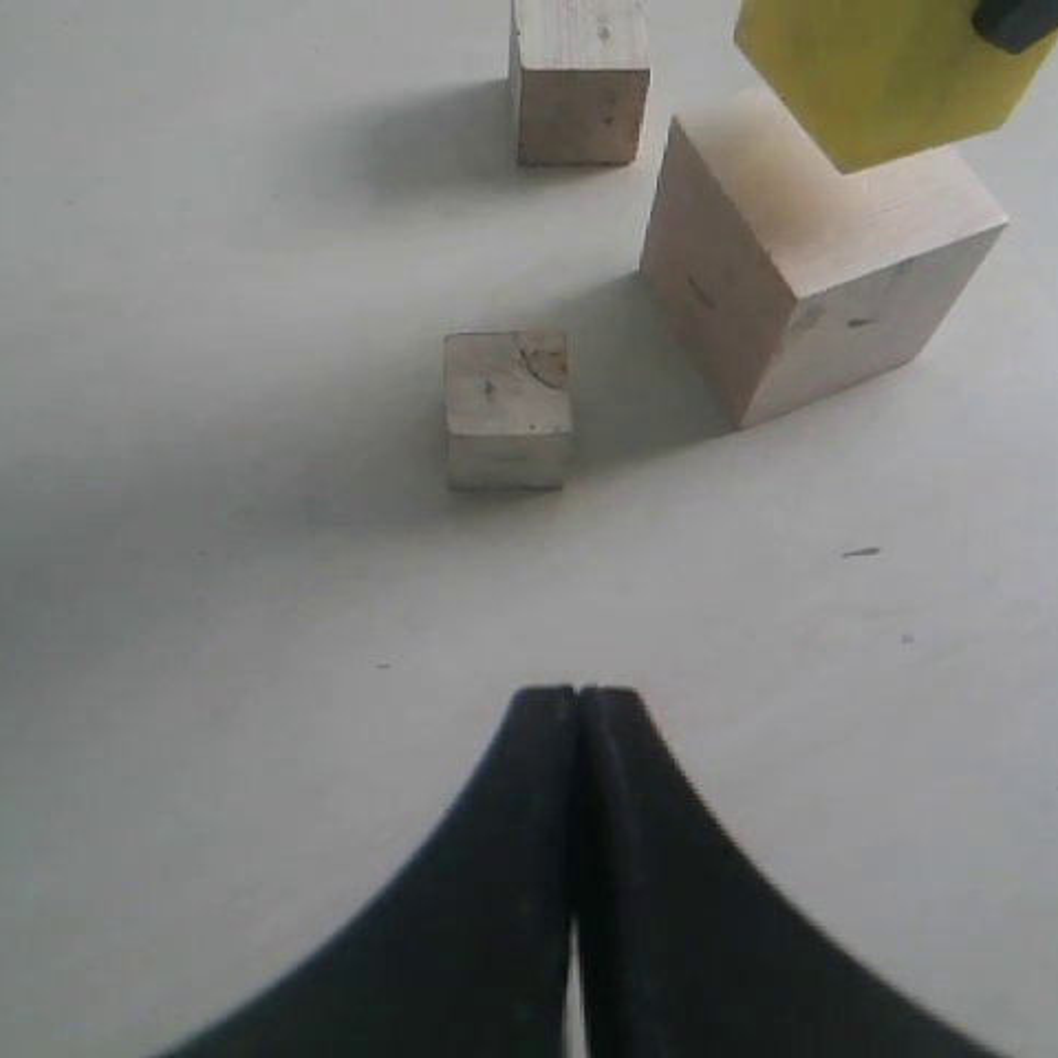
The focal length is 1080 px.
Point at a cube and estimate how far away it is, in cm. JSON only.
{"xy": [807, 276], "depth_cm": 32.3}
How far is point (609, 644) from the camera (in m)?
0.350
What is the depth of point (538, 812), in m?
0.089
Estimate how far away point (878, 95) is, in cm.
26.8
